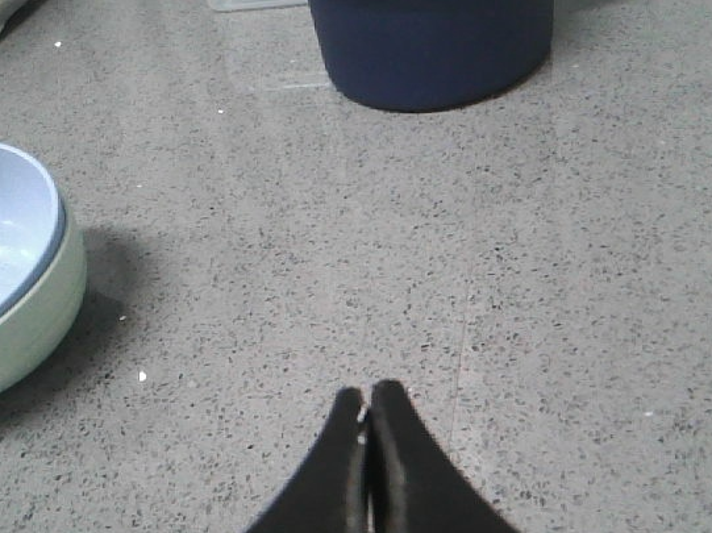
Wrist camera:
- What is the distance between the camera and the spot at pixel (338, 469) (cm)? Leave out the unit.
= 8.4
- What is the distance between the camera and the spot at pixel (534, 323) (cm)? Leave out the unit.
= 28.3
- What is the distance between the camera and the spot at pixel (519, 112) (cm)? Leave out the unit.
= 39.2
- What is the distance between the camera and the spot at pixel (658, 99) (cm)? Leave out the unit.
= 37.6
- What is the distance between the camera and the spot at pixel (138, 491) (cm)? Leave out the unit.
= 26.5
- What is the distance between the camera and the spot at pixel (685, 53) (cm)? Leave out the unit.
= 40.2
